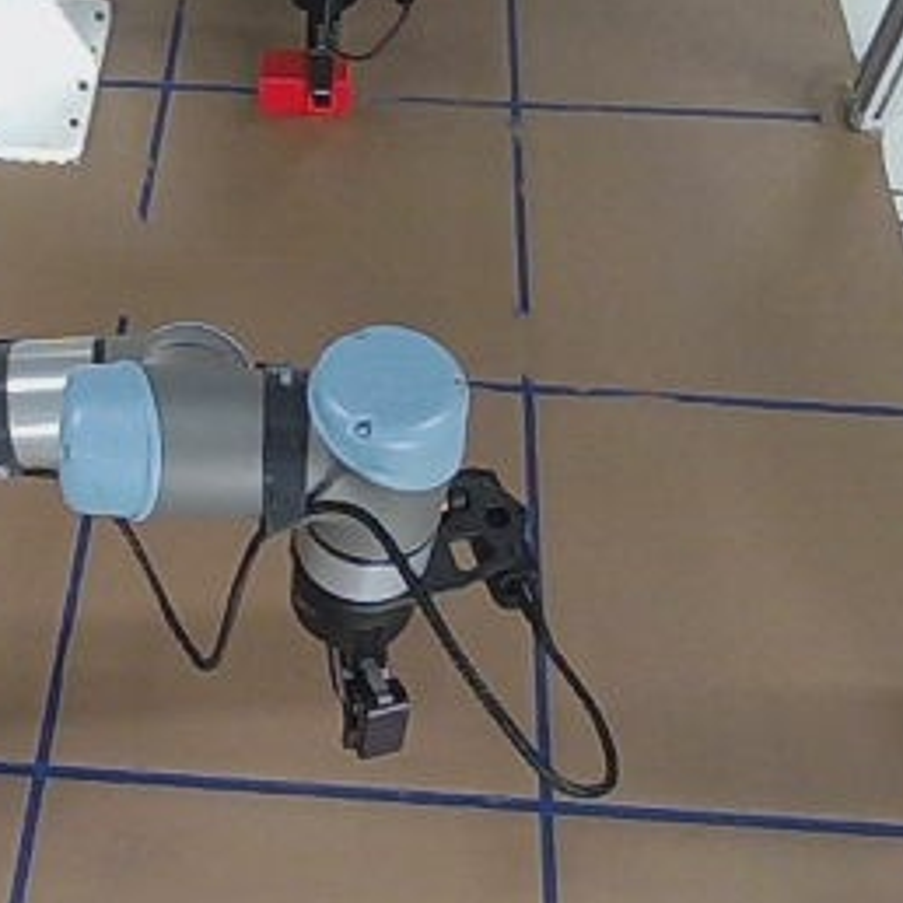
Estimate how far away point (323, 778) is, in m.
1.017
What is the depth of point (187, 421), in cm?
60.4
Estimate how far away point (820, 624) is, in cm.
109.7
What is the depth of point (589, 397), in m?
1.233
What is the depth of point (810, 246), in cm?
134.8
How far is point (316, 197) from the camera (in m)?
1.388
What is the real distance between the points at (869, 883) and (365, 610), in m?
0.537
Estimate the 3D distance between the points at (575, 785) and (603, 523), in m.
0.244
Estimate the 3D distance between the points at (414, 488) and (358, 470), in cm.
3.0
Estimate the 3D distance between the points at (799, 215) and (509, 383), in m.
0.401
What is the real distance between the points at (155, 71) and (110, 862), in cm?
90.2
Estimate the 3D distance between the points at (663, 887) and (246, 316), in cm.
64.5
